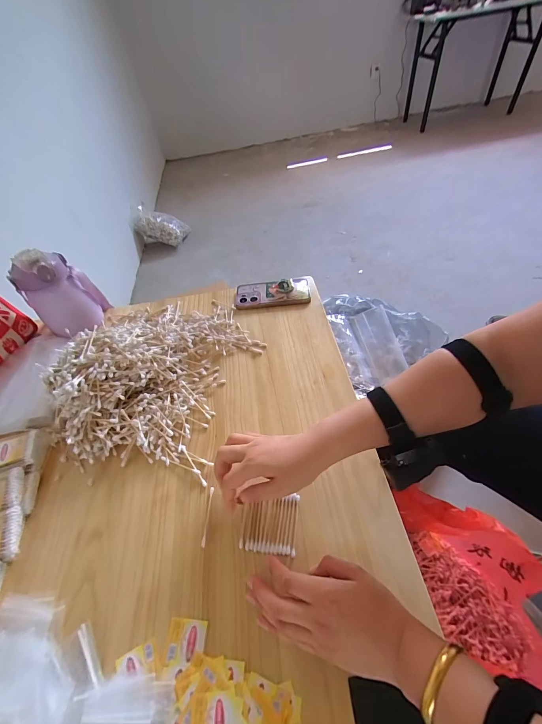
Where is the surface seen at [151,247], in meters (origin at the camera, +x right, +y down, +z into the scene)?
(-0.754, -0.722, 1.949)

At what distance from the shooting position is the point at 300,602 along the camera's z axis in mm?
309

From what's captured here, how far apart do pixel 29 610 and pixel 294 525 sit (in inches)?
12.48

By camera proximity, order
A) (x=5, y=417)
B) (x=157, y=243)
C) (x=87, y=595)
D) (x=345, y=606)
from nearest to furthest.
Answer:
(x=345, y=606)
(x=87, y=595)
(x=5, y=417)
(x=157, y=243)

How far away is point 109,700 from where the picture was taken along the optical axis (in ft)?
0.983

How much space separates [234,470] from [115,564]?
0.626ft

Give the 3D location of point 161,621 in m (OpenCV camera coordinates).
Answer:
(-0.122, 0.288, 0.345)

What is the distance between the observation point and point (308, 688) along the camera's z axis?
0.302 m

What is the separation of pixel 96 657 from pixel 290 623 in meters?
0.211

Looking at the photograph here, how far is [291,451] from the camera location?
1.176 feet

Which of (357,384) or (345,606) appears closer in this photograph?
(345,606)

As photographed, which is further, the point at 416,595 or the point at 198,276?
the point at 198,276

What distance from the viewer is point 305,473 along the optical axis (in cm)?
35.3

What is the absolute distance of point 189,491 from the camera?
430 millimetres

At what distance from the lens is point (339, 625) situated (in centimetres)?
29.2

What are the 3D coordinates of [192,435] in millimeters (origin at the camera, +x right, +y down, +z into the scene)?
(-122, 114, 481)

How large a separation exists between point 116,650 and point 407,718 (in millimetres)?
294

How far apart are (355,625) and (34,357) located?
0.647 m

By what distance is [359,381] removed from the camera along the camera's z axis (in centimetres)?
100.0

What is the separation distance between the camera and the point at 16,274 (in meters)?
0.560

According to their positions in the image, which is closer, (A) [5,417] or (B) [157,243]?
(A) [5,417]

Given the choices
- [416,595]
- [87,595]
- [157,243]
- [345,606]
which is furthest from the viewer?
[157,243]

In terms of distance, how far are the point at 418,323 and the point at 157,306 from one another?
847mm
